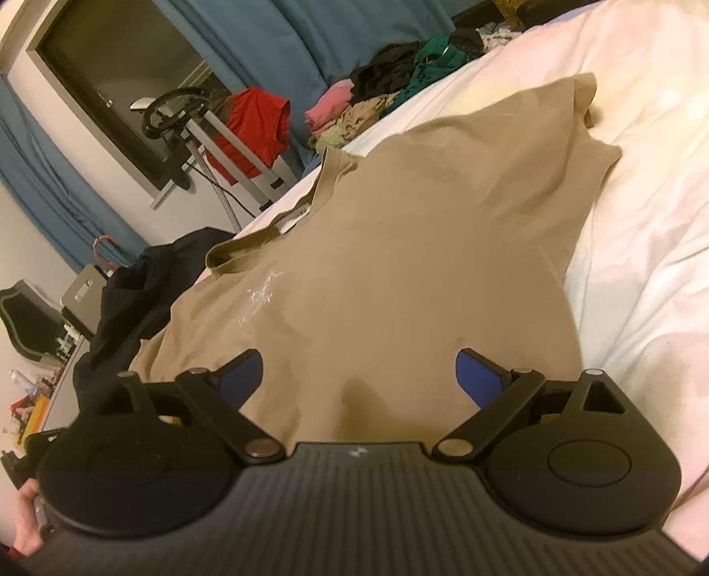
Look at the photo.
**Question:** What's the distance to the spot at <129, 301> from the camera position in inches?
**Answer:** 17.2

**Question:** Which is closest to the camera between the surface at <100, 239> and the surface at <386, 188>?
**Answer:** surface at <386, 188>

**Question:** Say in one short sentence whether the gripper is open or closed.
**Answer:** The gripper is open.

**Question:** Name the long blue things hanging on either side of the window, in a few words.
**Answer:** Blue curtains

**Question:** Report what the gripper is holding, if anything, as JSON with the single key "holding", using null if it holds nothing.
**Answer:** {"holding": null}

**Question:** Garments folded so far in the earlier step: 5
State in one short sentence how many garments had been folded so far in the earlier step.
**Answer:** 5 garments had been folded so far.

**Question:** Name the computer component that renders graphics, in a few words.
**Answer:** The graphics processing unit (GPU)

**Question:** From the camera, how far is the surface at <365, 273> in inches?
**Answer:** 9.5

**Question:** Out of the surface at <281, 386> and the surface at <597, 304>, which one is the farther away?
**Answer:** surface at <281, 386>

